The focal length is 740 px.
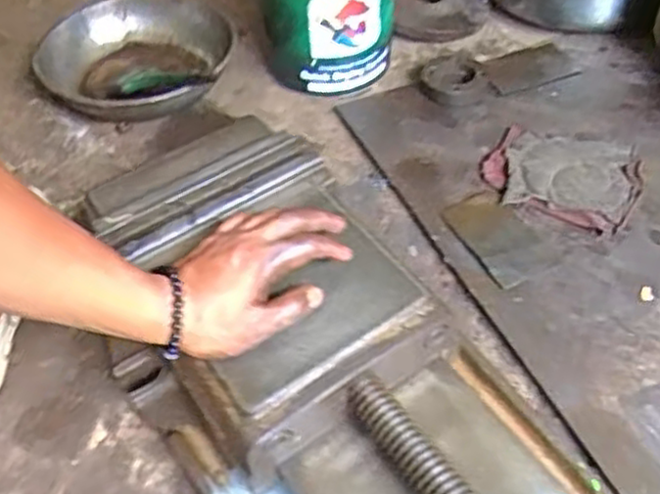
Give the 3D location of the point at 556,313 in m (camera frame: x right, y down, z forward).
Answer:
(0.211, 0.062, 0.686)

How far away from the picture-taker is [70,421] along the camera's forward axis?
665 millimetres

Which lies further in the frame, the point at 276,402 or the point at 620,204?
the point at 620,204

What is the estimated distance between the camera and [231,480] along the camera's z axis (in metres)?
0.583

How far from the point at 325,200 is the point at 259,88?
0.388 metres

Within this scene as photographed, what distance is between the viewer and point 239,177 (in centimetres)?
65.5

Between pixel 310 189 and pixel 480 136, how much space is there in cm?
32.1

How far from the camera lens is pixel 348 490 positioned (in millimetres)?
515

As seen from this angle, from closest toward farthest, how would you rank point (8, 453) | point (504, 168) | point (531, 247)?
point (8, 453) < point (531, 247) < point (504, 168)

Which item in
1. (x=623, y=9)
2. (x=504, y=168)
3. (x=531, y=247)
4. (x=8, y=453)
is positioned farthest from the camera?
(x=623, y=9)

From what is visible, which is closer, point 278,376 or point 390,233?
point 278,376

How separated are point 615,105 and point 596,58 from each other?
4.26 inches

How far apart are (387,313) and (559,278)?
24.2 centimetres

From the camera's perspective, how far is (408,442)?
0.499m

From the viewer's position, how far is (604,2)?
95.5 cm

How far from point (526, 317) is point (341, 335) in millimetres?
229

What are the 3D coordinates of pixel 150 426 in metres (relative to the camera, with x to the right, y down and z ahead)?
(-0.153, 0.152, 0.638)

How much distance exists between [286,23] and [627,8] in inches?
17.39

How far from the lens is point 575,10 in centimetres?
99.5

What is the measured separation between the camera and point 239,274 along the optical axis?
510 millimetres

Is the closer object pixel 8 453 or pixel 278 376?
pixel 278 376

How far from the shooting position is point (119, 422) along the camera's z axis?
0.661 metres

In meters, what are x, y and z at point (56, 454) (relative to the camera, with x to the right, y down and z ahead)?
(-0.236, 0.179, 0.649)
